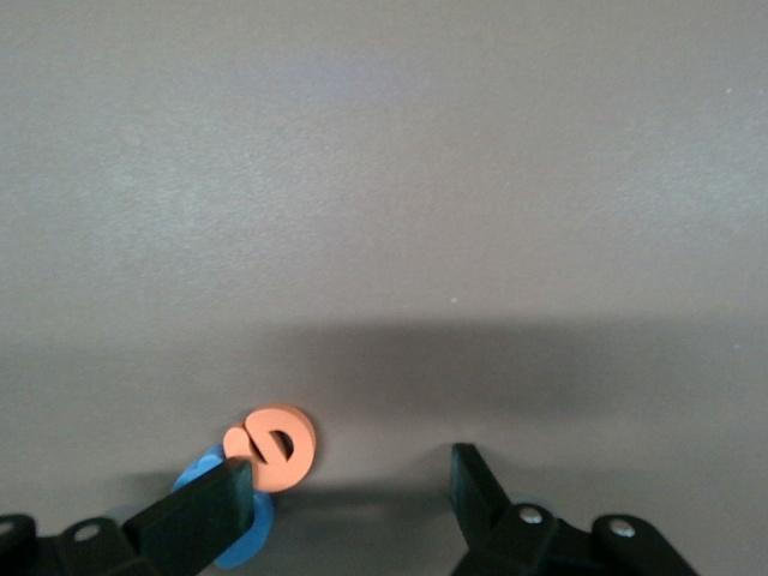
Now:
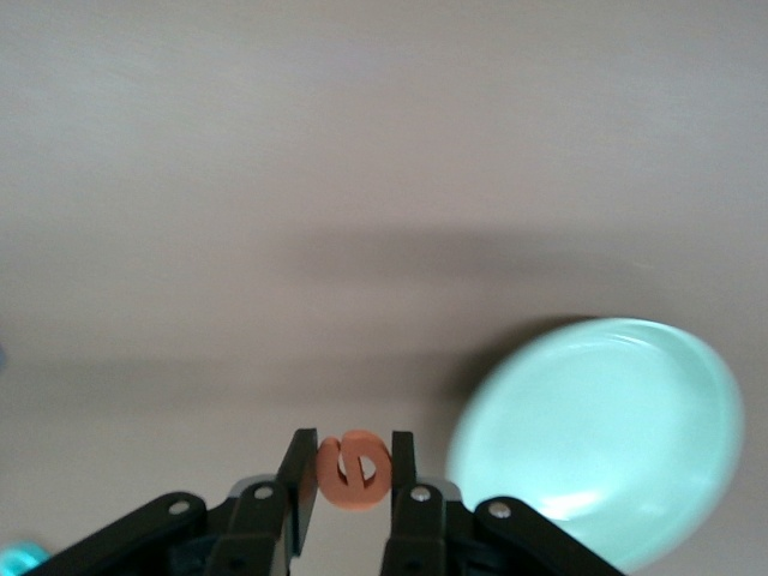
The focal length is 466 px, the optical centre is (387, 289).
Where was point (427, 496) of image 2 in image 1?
on the gripper
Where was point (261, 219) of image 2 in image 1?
[640, 184]
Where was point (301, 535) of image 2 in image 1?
on the gripper
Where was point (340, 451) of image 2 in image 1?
moved
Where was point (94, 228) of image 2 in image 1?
[361, 213]
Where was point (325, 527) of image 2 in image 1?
out of view
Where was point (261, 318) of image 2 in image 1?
[638, 367]
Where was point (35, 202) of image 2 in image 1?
[270, 172]
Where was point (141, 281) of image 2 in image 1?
[433, 305]
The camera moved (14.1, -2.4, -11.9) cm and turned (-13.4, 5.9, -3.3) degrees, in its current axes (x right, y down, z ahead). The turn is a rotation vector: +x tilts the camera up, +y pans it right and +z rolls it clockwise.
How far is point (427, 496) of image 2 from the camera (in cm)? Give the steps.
Same point in image 1: it moves with the camera, so can't triangulate
Depth ≈ 11.6 cm
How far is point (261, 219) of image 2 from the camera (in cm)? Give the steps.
Same point in image 1: (640, 184)
Lens distortion: small
Without the rotation = (640, 184) rotated by (13.4, -5.9, 3.3) degrees = (607, 84)
Parallax in x = 607 - 261 = 346 px
Pixels from centre = 607 - 387 = 220 px
Depth = (focal length * move right - pixels from centre * move ahead) / parallax = (466 * 14.1 - 220 * (-11.9)) / 346 = (6570.6 - (-2618)) / 346 = 9188.6 / 346 = 26.6 cm
